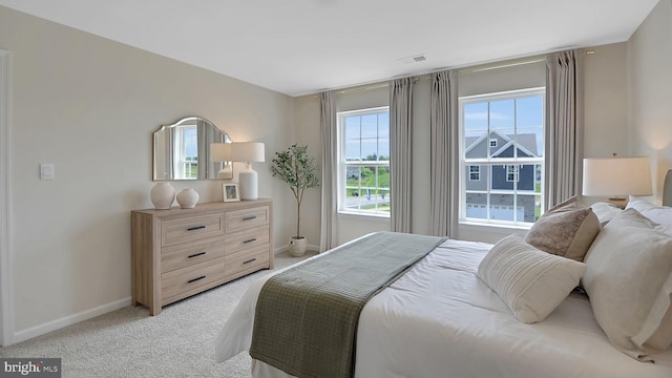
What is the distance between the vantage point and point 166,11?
233 cm

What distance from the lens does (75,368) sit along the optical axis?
77.6 inches

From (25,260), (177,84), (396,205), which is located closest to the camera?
(25,260)

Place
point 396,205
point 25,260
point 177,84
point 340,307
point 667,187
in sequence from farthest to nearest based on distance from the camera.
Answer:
point 396,205
point 177,84
point 25,260
point 667,187
point 340,307

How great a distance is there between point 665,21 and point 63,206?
4697 millimetres

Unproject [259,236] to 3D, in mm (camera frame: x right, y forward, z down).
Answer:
(-933, 3795, 586)

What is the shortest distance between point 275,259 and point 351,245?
2278mm

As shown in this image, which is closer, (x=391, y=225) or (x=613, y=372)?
(x=613, y=372)

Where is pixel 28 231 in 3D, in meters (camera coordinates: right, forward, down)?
(-2.33, 2.35, 0.32)

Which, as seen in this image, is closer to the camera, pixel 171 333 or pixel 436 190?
pixel 171 333

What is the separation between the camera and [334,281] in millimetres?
1609

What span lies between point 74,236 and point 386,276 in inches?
103

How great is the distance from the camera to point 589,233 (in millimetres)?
1480

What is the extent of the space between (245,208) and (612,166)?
340 centimetres

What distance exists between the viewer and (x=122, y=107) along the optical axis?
288 cm

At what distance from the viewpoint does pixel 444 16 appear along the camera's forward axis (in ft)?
7.97

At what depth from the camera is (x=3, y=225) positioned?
2.23m

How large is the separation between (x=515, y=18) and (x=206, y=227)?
3.31 metres

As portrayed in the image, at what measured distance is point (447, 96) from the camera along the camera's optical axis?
144 inches

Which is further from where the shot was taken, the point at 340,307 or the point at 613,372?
the point at 340,307

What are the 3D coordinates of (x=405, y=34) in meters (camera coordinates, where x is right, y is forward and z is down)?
(0.62, 2.74, -1.37)

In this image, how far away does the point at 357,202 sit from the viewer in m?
4.65

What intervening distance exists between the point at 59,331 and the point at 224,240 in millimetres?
1440
